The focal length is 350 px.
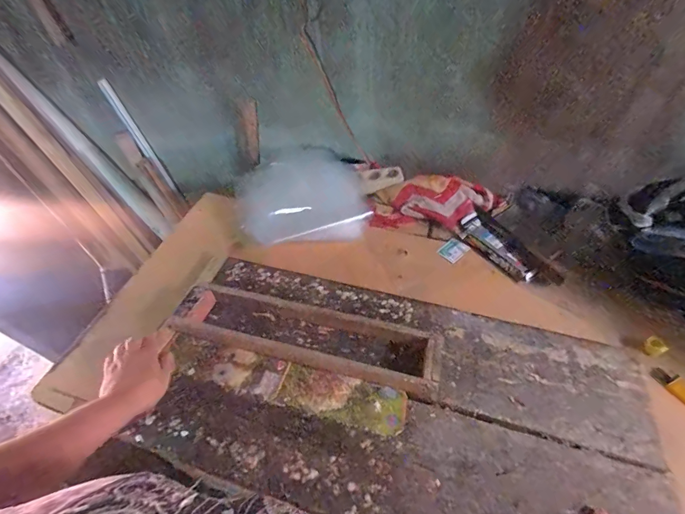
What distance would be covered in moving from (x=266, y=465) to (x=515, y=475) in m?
0.32

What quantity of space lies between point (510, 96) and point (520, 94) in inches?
0.70

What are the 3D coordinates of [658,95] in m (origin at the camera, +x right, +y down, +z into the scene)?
(0.557, -0.284, 0.620)

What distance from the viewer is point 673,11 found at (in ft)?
1.79

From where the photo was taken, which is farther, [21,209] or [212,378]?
[21,209]

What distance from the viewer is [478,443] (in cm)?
47.1

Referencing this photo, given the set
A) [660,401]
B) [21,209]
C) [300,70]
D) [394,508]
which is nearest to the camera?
[394,508]

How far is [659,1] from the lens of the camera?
21.52 inches

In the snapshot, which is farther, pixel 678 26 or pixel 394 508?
pixel 678 26

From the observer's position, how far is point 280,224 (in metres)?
1.06

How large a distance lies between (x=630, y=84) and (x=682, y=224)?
0.26 metres

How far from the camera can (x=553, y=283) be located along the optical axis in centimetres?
67.9

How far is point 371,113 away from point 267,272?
1.525ft

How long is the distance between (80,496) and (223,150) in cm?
98.2

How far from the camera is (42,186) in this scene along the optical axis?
1.25 metres

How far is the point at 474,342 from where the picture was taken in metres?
0.57

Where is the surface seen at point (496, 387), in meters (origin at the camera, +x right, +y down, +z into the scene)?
(0.226, 0.192, 0.516)

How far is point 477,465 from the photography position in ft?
1.50

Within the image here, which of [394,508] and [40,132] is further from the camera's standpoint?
[40,132]

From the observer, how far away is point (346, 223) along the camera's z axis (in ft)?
2.49

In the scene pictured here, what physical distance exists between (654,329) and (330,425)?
0.58m

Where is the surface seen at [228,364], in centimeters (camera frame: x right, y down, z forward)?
(-18.1, 17.1, 55.6)

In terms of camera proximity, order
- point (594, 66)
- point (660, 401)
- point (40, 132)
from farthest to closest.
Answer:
point (40, 132)
point (594, 66)
point (660, 401)
